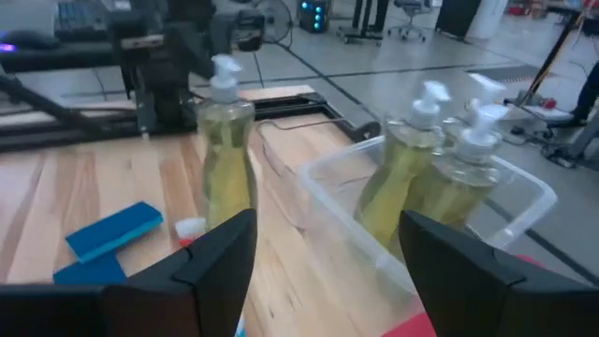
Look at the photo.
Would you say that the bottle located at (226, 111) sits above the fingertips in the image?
Yes.
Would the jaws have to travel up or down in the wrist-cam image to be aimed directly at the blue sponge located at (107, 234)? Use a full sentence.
As shown by the wrist cam, the gripper reaches the blue sponge located at (107, 234) in aim by moving down.
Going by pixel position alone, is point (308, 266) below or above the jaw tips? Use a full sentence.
Point (308, 266) appears below the jaw tips in the photo.
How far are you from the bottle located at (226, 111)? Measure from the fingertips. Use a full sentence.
From the end effector fingertips to the bottle located at (226, 111) it is 24.2 cm.
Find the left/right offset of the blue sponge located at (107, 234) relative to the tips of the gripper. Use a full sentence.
Measured left/right from the fingertips, the blue sponge located at (107, 234) sits 25.9 cm left.
